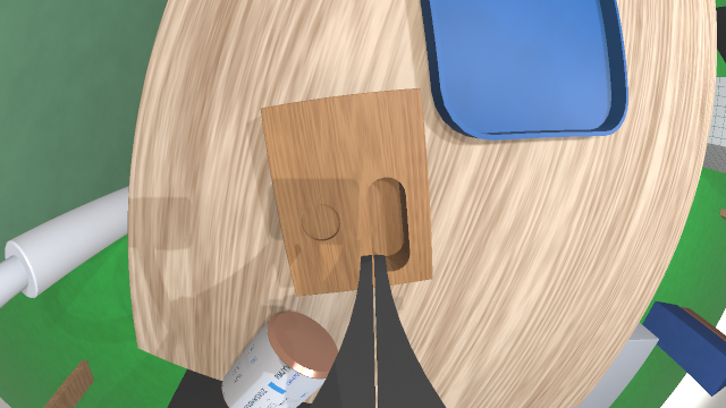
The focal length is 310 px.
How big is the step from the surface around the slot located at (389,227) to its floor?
Roughly 28 mm
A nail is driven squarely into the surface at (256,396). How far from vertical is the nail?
Roughly 19 deg
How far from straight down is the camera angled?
Roughly 16 deg
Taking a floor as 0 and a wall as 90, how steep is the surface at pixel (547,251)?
Roughly 0 deg
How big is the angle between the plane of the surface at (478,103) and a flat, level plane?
Roughly 0 deg
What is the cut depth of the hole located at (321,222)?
Roughly 3 mm
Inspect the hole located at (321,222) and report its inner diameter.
Roughly 28 mm
